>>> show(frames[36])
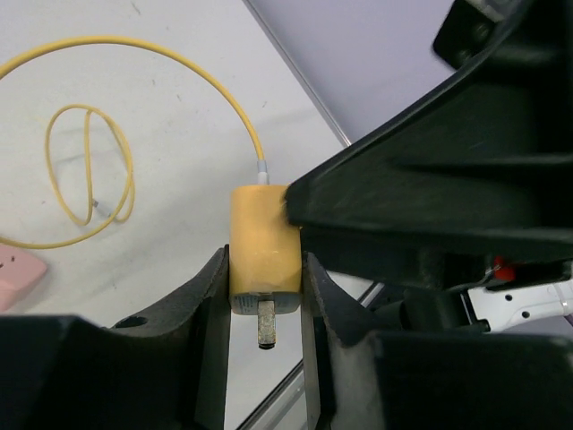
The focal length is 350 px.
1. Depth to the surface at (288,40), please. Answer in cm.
73.3 cm.
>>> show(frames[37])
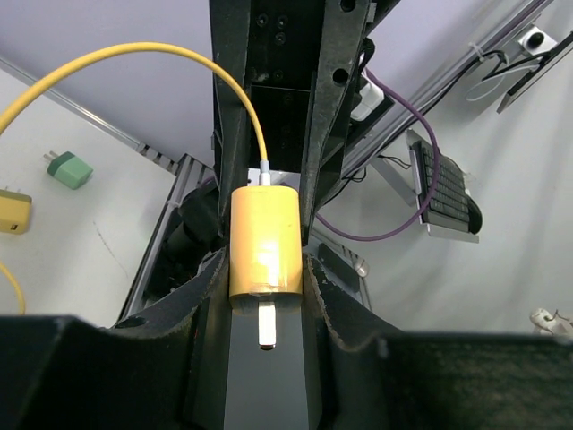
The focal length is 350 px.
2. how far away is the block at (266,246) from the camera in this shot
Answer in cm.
12.1 cm.
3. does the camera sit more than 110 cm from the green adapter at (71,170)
No.
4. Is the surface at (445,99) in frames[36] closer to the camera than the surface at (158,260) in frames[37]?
Yes.
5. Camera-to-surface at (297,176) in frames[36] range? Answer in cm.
54.7 cm.
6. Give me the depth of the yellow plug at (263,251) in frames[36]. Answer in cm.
12.1 cm.
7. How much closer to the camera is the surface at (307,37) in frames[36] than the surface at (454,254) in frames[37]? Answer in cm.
39.1 cm.
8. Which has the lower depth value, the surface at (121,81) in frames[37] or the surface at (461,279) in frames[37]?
The surface at (121,81) in frames[37].
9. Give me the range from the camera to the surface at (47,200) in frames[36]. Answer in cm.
33.1 cm.
